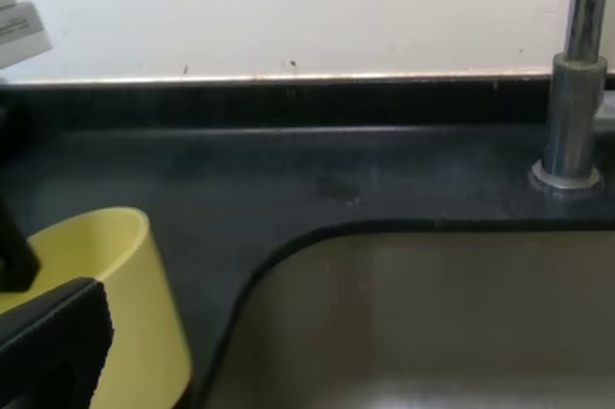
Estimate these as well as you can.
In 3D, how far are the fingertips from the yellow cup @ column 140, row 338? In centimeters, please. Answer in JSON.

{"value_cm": 16.3}

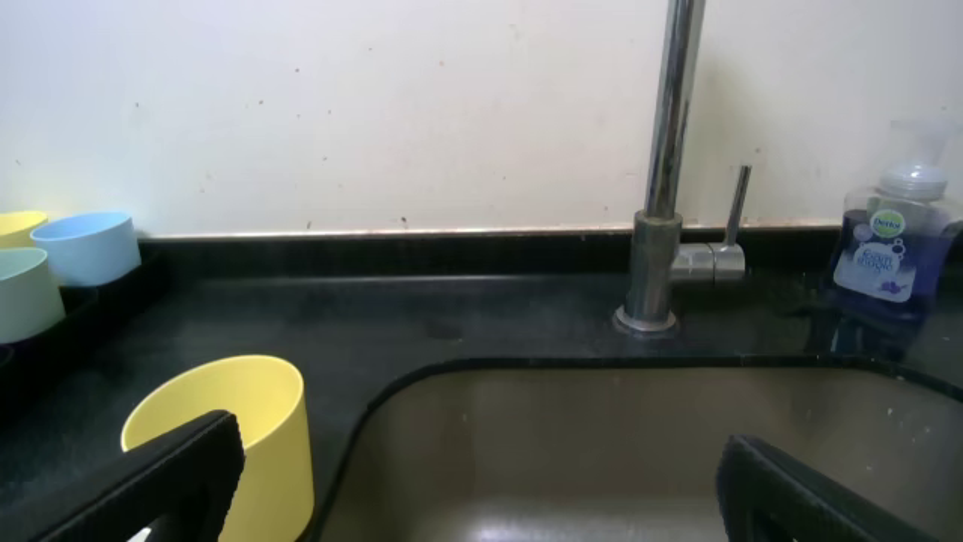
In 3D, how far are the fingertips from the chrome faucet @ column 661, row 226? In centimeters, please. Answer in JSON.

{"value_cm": 30.9}

